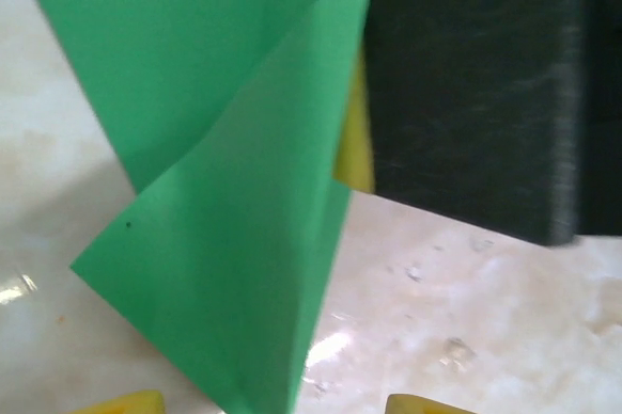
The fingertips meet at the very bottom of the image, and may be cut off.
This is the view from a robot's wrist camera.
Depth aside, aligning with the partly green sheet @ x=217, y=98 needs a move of 18 millimeters left and 60 millimeters up.
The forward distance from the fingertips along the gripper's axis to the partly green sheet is 68 millimeters.
